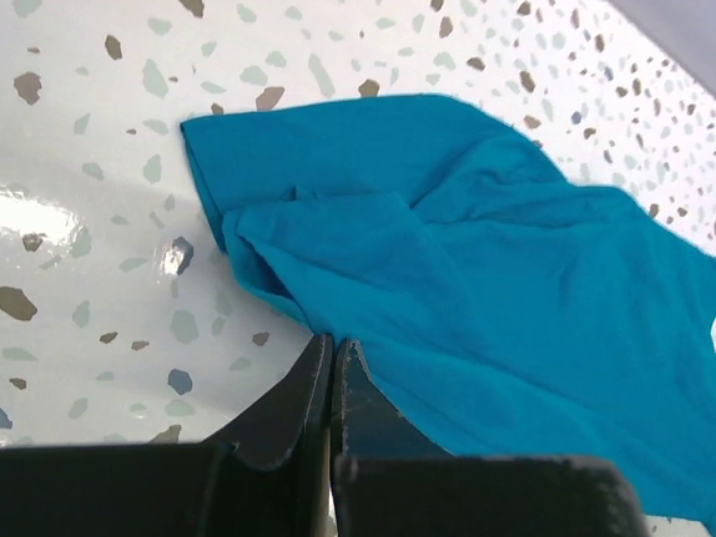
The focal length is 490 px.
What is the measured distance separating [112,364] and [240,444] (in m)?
0.227

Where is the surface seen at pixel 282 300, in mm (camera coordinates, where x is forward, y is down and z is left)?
(283, 19, 44)

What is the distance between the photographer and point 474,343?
1.168 ft

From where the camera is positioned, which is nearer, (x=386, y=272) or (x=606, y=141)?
(x=386, y=272)

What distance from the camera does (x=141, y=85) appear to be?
28.1 centimetres

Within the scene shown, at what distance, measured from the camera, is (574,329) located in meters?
0.408

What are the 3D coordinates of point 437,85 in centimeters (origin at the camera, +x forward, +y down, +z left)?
(38.9, -14.8, -6.4)

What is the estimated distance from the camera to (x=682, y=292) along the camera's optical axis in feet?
1.559

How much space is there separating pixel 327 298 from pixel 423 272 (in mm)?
77

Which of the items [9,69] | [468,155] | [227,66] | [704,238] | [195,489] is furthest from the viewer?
[704,238]

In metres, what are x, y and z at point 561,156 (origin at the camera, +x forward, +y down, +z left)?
(0.457, -0.107, -0.194)

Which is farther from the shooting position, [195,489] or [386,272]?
[386,272]

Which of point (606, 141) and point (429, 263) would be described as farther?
point (606, 141)

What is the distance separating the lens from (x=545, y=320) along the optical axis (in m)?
0.396

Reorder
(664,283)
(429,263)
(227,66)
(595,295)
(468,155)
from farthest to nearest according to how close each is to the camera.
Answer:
(664,283)
(595,295)
(468,155)
(429,263)
(227,66)

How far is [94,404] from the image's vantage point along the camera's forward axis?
0.849ft

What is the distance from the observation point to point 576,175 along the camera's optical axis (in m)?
0.466

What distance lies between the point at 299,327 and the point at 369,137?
0.474 ft

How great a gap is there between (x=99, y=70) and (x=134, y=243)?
9.9 cm

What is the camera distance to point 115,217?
0.270m

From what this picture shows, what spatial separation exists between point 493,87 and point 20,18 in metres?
0.340

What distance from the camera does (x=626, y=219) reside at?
43.6 centimetres

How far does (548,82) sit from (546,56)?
0.026 metres
